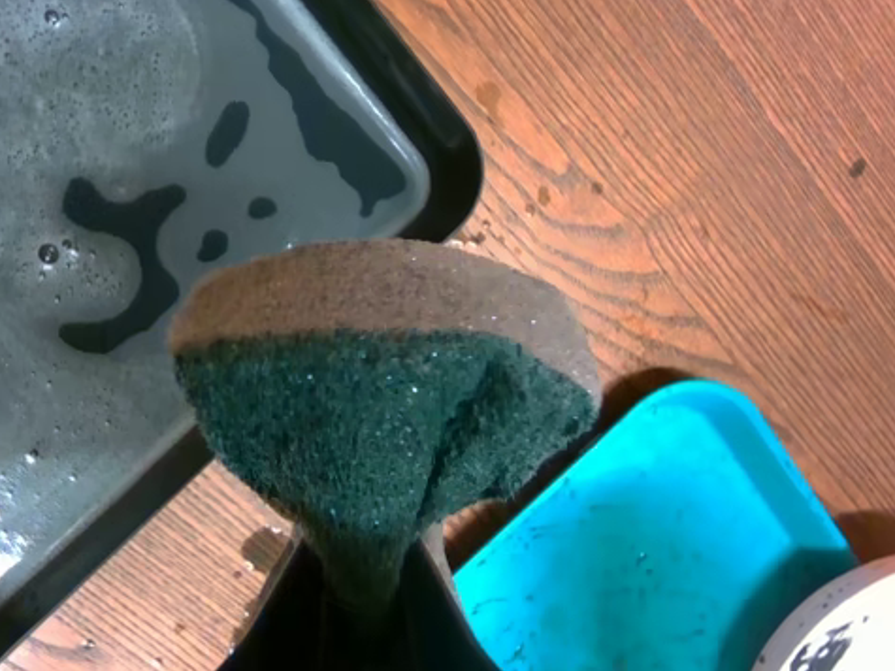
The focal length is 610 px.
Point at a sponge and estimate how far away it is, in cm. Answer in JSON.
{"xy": [387, 379], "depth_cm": 6.7}
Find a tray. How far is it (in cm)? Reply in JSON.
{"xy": [27, 155], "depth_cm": 21.2}
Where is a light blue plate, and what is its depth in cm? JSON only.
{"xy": [643, 577], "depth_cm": 29.5}
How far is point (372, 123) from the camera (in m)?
0.236
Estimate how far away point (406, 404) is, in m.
0.069
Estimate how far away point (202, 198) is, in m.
0.226
